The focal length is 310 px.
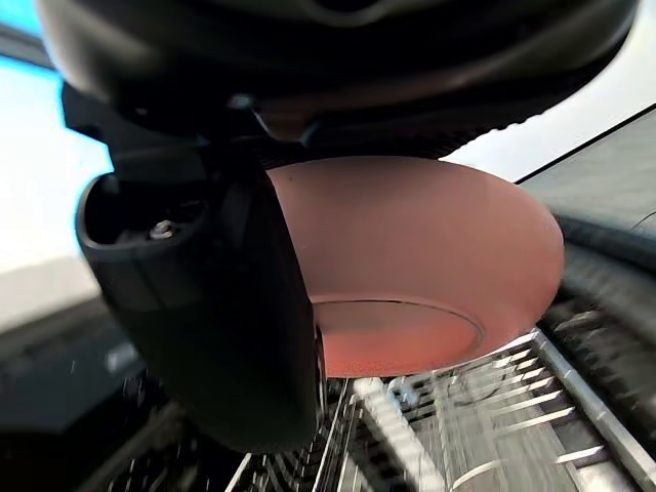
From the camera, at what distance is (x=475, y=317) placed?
10.8cm

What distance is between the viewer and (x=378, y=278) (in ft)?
0.293

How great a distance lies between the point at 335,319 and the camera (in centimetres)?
15.6

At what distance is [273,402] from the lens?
0.071 meters

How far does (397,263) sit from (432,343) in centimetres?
8.8

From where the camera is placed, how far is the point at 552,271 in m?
0.110

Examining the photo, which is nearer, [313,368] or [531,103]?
[531,103]

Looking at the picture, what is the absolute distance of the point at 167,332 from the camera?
2.19 inches

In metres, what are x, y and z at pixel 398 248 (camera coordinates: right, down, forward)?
(0.018, -0.001, 0.088)

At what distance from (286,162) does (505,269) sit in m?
0.075

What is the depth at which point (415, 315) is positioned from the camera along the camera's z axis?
5.89 inches

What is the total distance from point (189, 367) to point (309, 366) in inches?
1.08

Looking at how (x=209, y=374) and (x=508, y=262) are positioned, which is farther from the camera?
(x=508, y=262)

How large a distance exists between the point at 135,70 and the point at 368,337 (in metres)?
0.147

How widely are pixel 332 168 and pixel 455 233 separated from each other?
4.0cm

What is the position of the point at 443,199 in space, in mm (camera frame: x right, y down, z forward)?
(31, -15, 89)

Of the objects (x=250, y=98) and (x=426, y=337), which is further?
(x=426, y=337)

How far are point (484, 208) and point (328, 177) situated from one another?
47mm

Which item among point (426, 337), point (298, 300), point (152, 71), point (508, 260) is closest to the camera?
point (152, 71)

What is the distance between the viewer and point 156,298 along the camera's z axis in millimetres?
52

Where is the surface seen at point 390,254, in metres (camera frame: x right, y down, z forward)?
(0.016, 0.001, 0.088)

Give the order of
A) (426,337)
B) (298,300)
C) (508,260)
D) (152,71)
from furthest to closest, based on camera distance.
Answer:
(426,337) > (508,260) > (298,300) > (152,71)

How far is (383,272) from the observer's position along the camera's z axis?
8.9cm
